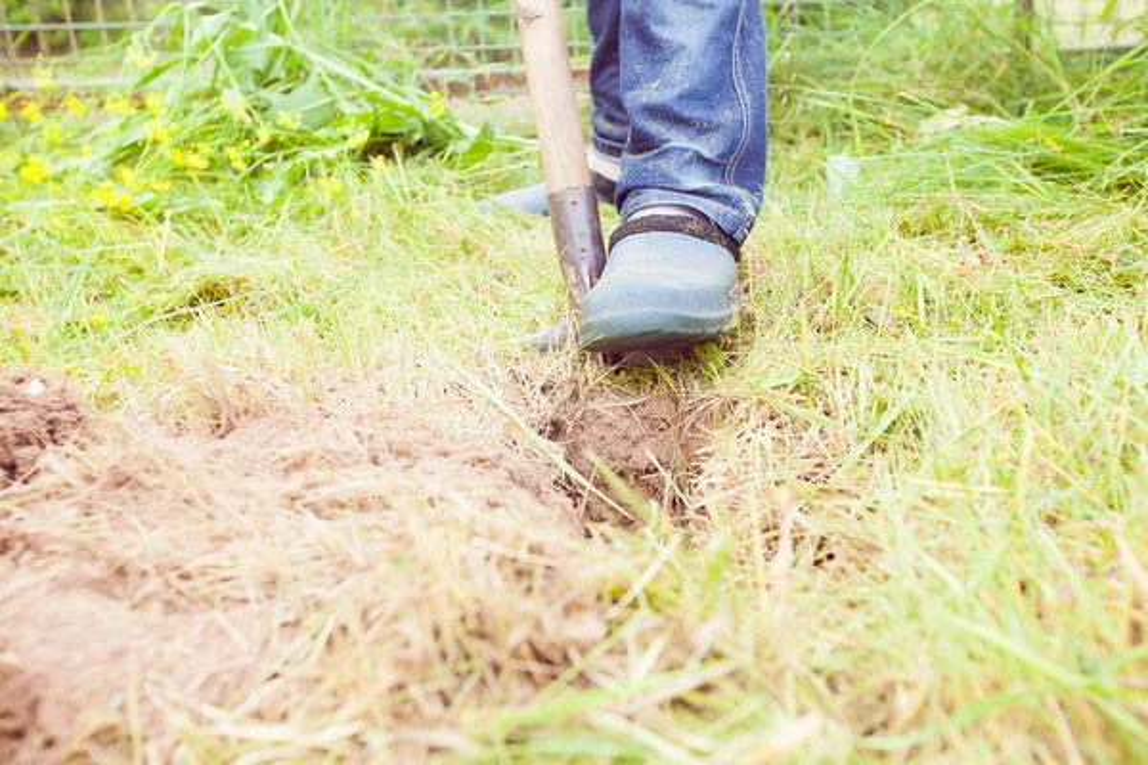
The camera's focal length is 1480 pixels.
Is the separation between the jeans hem near column 693, row 203 and the camera under 50 cm?
1. Yes
2. No
2
How big is the depth gap between the green rubber boot near column 661, row 293 and the spot at pixel column 180, row 591?
1. 10.8 cm
2. 22.0 cm
2
What's the depth to the boot sole near column 653, row 329?
1. 181.7 cm
2. 326.2 cm
3. 56.3 cm
4. 101.2 cm
4
Determine whether the spot at pixel column 762, row 526 is located at a distance greater than 60 cm from the camera.
1. Yes
2. No
1
how far the jeans hem near column 693, row 203 from the green rubber boot near column 661, row 293
1. 19.6 cm
2. 11.5 cm
3. 3.9 cm
4. 6.7 cm
2
What distance is the spot at pixel column 699, row 236 from the camera at?
1. 109.3 cm
2. 449.0 cm
3. 221.5 cm
4. 53.9 cm
1
Quick one: depth of the spot at pixel column 590, row 586?
1. 76.6 cm
2. 37.5 cm
1
Using depth, how far is the spot at pixel column 762, row 526 from the boot sole near column 653, row 329?
1. 10.0 cm
2. 6.0 cm
3. 16.9 cm
4. 3.5 cm
3
